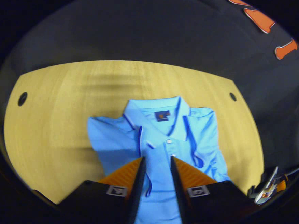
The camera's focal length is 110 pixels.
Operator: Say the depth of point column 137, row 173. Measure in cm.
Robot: 10.3 cm
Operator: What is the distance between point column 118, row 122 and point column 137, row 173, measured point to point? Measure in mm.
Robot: 137 mm
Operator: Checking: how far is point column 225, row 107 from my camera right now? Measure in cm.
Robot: 34.5 cm
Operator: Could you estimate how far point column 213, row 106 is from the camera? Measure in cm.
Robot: 32.9 cm
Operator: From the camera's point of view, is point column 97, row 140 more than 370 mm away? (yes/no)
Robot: no
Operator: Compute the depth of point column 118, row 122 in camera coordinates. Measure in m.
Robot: 0.219 m
